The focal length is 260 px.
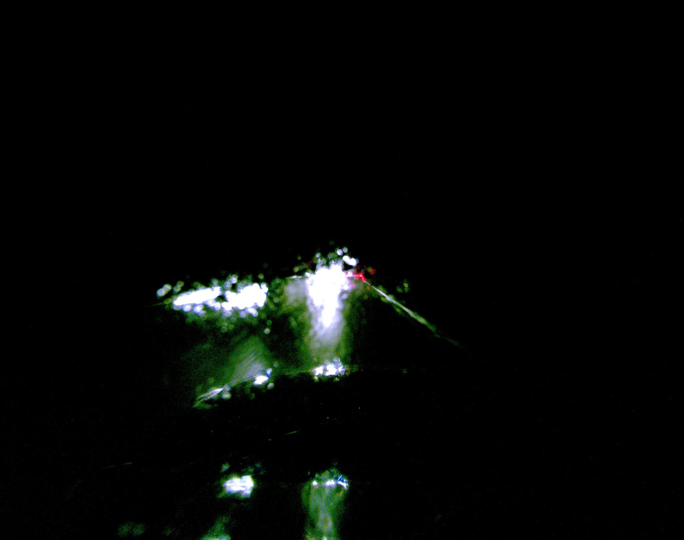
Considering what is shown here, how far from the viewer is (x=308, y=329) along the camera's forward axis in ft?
22.2

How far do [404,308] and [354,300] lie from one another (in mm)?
3361

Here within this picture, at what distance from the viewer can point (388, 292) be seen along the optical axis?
15466 millimetres

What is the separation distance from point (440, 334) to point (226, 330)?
5.99m

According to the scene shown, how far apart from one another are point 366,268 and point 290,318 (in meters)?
19.7

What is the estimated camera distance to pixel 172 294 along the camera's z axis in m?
9.84

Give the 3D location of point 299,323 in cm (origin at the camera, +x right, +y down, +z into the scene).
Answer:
(-139, 160, 751)

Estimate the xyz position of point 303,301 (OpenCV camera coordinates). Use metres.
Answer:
(-2.11, 1.59, 12.51)

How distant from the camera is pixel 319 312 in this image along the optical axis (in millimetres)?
9344

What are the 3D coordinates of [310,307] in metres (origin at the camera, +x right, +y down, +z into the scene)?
(-1.49, 1.58, 10.64)

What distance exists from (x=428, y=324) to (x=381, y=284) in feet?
46.6

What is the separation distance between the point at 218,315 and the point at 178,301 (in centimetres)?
332

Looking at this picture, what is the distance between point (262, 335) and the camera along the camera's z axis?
606 cm

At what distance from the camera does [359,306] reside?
10.8 meters

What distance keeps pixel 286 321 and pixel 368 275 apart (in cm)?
2005

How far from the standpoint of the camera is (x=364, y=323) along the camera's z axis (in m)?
7.25

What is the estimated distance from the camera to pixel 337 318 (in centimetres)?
804

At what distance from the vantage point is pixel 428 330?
6.45 m
